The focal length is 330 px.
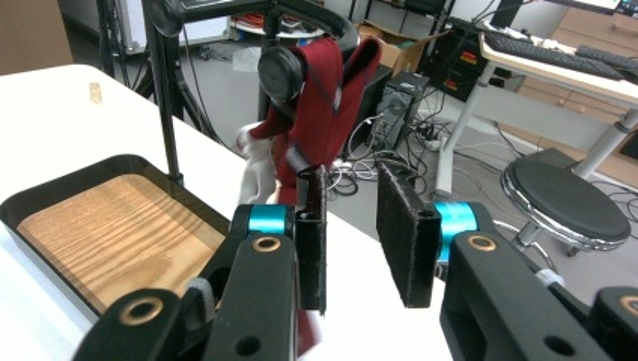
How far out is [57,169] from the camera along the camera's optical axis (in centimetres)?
28.5

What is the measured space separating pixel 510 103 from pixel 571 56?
35.9 centimetres

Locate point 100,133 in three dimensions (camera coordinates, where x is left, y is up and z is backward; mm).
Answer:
(226, 48, -336)

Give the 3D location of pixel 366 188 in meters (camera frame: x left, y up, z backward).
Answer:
(-0.203, -0.038, -1.399)

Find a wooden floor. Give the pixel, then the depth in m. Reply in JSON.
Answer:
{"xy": [113, 161], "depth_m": 0.269}

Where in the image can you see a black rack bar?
(226, 6)

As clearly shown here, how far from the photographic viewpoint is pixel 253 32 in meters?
2.54

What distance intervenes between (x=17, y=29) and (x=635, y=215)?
3045 millimetres

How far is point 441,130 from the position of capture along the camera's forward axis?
73.14 inches

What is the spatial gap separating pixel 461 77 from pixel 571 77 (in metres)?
1.49

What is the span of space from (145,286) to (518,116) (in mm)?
1719

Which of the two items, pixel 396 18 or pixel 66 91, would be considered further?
pixel 396 18

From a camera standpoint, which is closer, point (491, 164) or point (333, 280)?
point (333, 280)

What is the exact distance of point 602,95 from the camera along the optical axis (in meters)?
0.98

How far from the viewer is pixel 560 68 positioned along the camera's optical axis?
1051 mm

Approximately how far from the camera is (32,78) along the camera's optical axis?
39.5 centimetres

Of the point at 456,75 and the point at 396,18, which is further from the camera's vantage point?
the point at 396,18

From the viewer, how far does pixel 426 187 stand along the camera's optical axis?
1493 mm

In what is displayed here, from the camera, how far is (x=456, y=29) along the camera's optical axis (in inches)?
90.68
